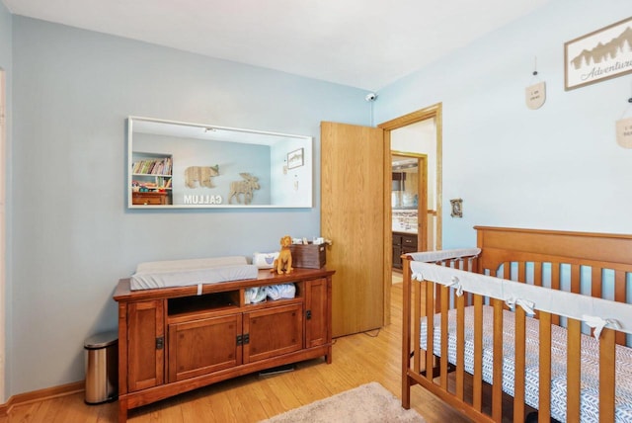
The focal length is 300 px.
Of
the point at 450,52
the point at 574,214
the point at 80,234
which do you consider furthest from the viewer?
the point at 450,52

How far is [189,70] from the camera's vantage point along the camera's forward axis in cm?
229

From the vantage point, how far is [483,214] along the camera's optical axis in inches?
84.7

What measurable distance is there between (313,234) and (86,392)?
1.89 metres

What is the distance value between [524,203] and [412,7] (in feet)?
4.52

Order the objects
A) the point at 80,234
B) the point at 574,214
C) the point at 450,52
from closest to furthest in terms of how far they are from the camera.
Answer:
1. the point at 574,214
2. the point at 80,234
3. the point at 450,52

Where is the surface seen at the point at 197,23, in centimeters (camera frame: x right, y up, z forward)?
(-76, 121, 195)

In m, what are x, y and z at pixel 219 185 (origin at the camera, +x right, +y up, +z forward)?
(-0.76, 0.21, 2.39)

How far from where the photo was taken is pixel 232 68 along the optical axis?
244 centimetres

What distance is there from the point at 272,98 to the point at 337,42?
715 mm

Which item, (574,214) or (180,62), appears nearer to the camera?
(574,214)

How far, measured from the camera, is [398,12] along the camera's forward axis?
185 cm

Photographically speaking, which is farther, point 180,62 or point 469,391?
point 180,62

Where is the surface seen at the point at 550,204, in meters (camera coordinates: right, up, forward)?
(1.38, 0.04, 1.79)

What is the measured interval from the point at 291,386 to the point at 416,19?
2510mm

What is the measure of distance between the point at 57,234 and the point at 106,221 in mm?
268

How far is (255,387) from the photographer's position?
2.02 m

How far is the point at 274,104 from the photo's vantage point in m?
2.61

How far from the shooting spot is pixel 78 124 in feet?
6.53

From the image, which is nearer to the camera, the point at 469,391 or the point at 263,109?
the point at 469,391

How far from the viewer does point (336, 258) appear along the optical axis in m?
2.77

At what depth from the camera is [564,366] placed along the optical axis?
1229mm

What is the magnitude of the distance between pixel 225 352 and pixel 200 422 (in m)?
0.38
